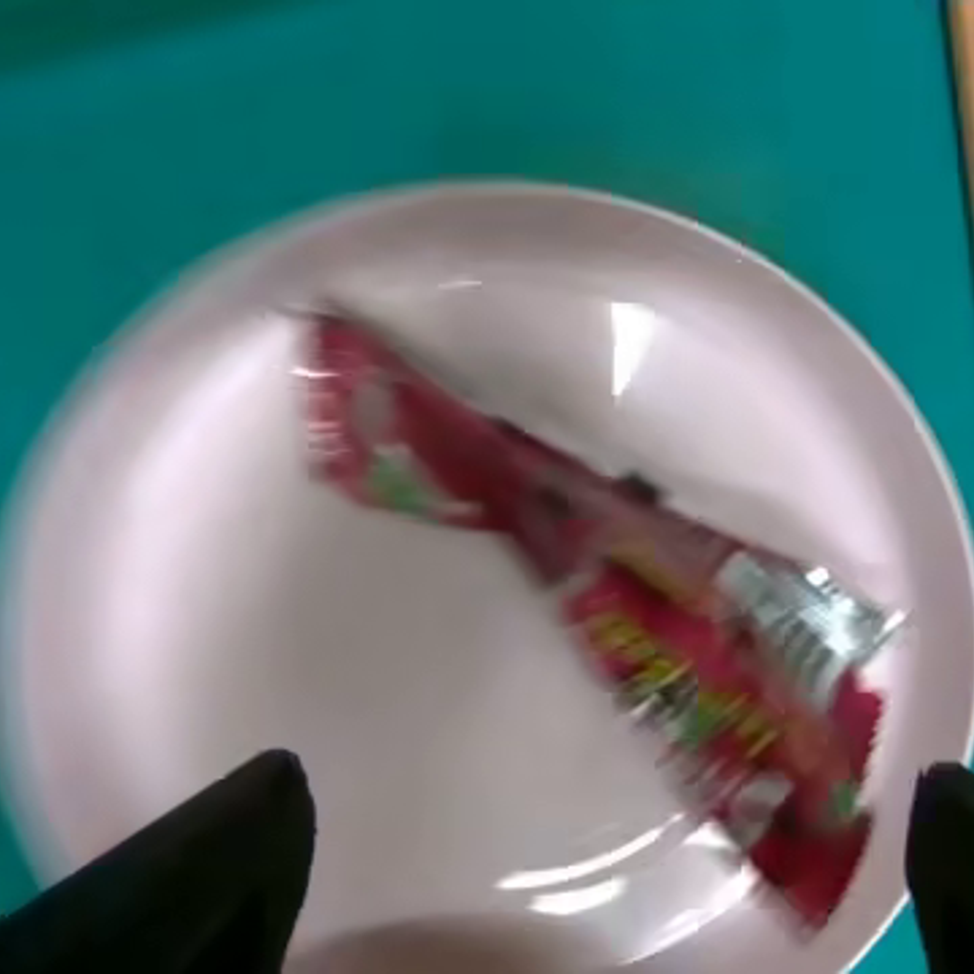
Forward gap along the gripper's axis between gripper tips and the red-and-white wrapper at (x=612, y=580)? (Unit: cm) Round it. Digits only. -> 6
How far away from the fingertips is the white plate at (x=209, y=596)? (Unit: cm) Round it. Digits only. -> 12
